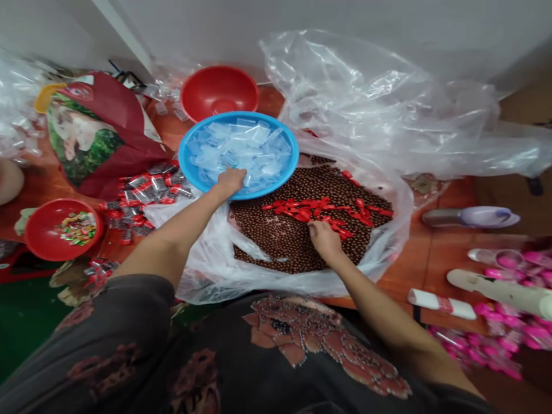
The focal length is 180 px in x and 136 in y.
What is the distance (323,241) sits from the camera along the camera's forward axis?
459mm

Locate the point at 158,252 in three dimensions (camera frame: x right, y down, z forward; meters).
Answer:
(-0.163, 0.084, 0.232)

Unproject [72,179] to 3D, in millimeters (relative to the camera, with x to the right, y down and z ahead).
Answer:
(-608, -109, 469)

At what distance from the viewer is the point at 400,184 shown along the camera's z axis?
0.50m

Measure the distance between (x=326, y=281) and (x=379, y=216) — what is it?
0.29m

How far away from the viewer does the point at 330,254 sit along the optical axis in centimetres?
44.2

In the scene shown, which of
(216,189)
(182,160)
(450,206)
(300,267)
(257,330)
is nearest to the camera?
(257,330)

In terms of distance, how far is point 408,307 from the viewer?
577 mm

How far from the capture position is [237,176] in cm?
45.8

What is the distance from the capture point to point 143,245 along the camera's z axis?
0.24 meters

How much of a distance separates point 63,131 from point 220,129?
41.9 cm

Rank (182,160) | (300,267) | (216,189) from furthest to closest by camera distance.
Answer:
1. (300,267)
2. (182,160)
3. (216,189)

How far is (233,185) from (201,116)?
1.387 feet

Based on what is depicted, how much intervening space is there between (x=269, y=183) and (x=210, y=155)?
0.665 ft

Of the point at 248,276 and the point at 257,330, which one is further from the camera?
the point at 248,276

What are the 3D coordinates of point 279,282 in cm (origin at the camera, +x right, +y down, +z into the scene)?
(0.6, 26.9, 48.9)

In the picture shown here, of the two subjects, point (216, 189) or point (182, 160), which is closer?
point (216, 189)

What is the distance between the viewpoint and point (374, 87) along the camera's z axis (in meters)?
0.41

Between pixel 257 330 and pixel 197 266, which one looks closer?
pixel 257 330

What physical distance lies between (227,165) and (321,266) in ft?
1.60

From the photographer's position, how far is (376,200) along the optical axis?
0.59 m

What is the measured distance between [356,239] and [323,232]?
0.457 ft

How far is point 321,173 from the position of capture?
0.60m
